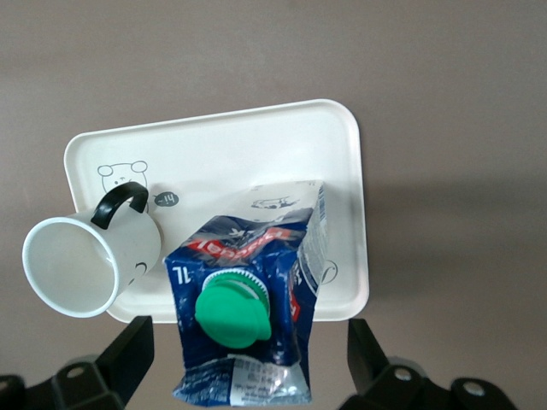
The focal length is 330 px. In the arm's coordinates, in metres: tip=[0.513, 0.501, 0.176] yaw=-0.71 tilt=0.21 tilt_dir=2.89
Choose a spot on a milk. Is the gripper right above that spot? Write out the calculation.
Milk: pixel (248, 290)
Where the gripper would land: (253, 326)
Gap right in the image ~ 0.004 m
Gap up in the image ~ 0.030 m
Image right, in the arm's axes = (cos(yaw), sin(yaw)) = (cos(-0.71), sin(-0.71)) = (0.758, -0.652)
Image up, in the arm's axes = (-sin(yaw), cos(yaw)) = (0.652, 0.758)
Move = gap right * image right + gap up * image up = 0.004 * (0.758, -0.652) + 0.030 * (0.652, 0.758) = (0.023, 0.020) m
Target = tip + move = (0.513, 0.501) + (0.023, 0.020) = (0.536, 0.521) m
Length of the move = sqrt(0.023**2 + 0.020**2) = 0.030 m
Lined up (within 0.02 m)? 0.030 >= 0.02, so no
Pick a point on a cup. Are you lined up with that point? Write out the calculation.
Cup: pixel (86, 260)
Where the gripper would land: (253, 326)
Gap right in the image ~ -0.217 m
Gap up in the image ~ -0.033 m (measured in the arm's xy plane; from this camera angle, the point appears above the landing spot)
Image right, in the arm's axes = (cos(yaw), sin(yaw)) = (cos(-0.71), sin(-0.71)) = (0.758, -0.652)
Image up, in the arm's axes = (-sin(yaw), cos(yaw)) = (0.652, 0.758)
Move = gap right * image right + gap up * image up = -0.217 * (0.758, -0.652) + (-0.033) * (0.652, 0.758) = (-0.186, 0.116) m
Target = tip + move = (0.513, 0.501) + (-0.186, 0.116) = (0.327, 0.617) m
Length of the move = sqrt((-0.186)**2 + 0.116**2) = 0.219 m
Lined up (within 0.02 m)? 0.219 >= 0.02, so no
